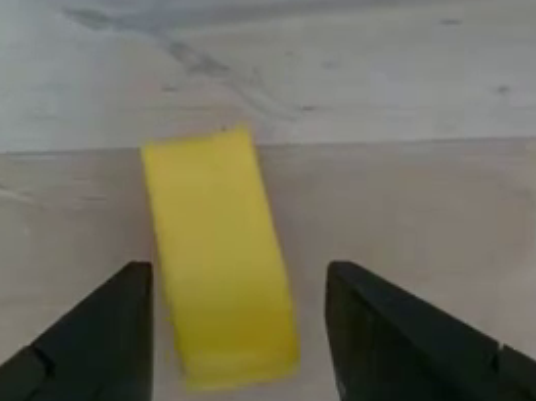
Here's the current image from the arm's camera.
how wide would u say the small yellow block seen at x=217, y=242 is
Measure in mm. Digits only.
18

